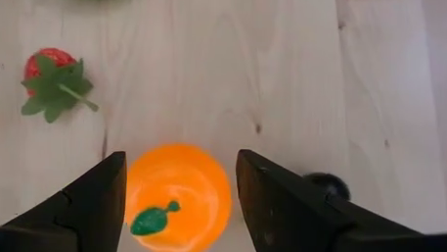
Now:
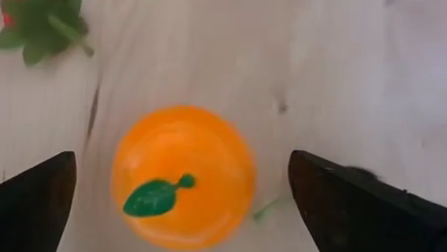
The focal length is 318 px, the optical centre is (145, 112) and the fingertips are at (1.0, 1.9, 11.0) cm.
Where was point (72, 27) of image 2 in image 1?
[79, 90]
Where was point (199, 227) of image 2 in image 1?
[186, 240]
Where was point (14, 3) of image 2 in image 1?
[33, 80]
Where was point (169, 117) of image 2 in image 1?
[160, 155]
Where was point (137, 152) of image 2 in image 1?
[138, 186]
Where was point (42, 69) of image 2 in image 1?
[60, 122]
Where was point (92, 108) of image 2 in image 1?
[103, 148]
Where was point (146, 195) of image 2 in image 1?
[145, 219]
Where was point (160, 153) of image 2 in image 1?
[153, 187]
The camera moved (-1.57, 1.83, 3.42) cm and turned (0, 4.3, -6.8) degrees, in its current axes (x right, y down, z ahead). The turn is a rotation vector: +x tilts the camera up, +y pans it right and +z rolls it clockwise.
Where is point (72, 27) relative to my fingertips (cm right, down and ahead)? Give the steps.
In image 1: (79, 90)
Lens distortion: small
Without the rotation = (79, 90) rotated by (0, -4.3, 6.8) degrees = (57, 80)
Disparity in y = 80 - 27 = 53 px
Pixels from centre = 80 - 112 = -32 px
Depth = (focal length × move down - pixels from centre × move ahead) / disparity = (318 × 1.83 - (-32) × 3.42) / 53 = (581.94 - (-109.44)) / 53 = 691.38 / 53 = 13.0 cm
Right of the camera = (x - centre x) × depth / focal length = (72 - 145) × 13.0 / 318 = -3.0 cm
Down from the camera = (y - centre y) × depth / focal length = (27 - 112) × 13.0 / 318 = -3.5 cm
From the fingertips = (right, down, depth) - fingertips = (-3.0, -3.5, 13.0) - (1.0, 1.9, 11.0) = (-4.0, -5.4, 2.0) cm
Between the fingers? no
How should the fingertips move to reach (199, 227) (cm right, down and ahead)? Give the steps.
In image 1: (186, 240)
Lens distortion: small
Without the rotation = (186, 240) rotated by (0, -4.3, 6.8) degrees = (147, 242)
Disparity in x = 147 - 199 = -52 px
Pixels from centre = 147 - 145 = 2 px
Depth = (focal length × move right - pixels from centre × move ahead) / disparity = (318 × (-1.57) - 2 × 3.42) / (-52) = (-499.26 - 6.84) / (-52) = -506.1 / (-52) = 9.7 cm
Right of the camera = (x - centre x) × depth / focal length = (199 - 145) × 9.7 / 318 = 1.6 cm
Down from the camera = (y - centre y) × depth / focal length = (227 - 112) × 9.7 / 318 = 3.5 cm
From the fingertips = (right, down, depth) - fingertips = (1.6, 3.5, 9.7) - (1.0, 1.9, 11.0) = (0.6, 1.6, -1.3) cm
Between the fingers? maybe
